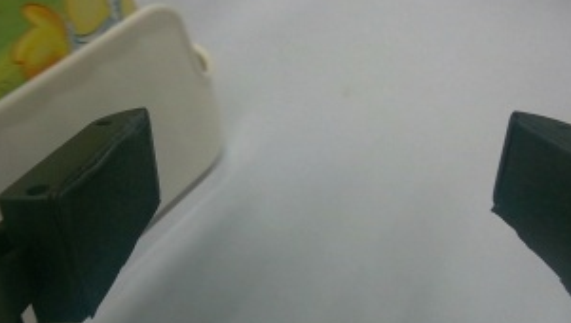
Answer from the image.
Operator: Is it the pouch at (x=2, y=8) or the surface at (x=196, y=316) that's farther from the camera?
A. the surface at (x=196, y=316)
B. the pouch at (x=2, y=8)
Robot: A
Operator: What is the depth value of the surface at (x=535, y=141)?
A. 0.082 m
B. 0.025 m
C. 0.147 m
D. 0.045 m
Robot: A
Operator: Let me know the depth of the surface at (x=372, y=202).
A. 0.257 m
B. 0.175 m
Robot: B
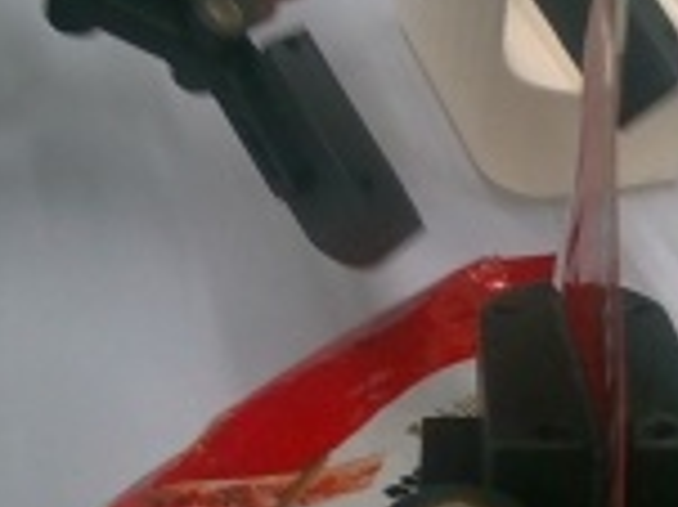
Operator: Is it the surface at (x=536, y=123) or the packet at (x=276, y=482) that's farther from the camera?
A. the packet at (x=276, y=482)
B. the surface at (x=536, y=123)
Robot: B
Operator: What is the depth value of the surface at (x=379, y=280)?
A. 0.160 m
B. 0.296 m
Robot: B
Operator: Let me know the depth of the surface at (x=29, y=365).
A. 0.126 m
B. 0.270 m
C. 0.059 m
Robot: B
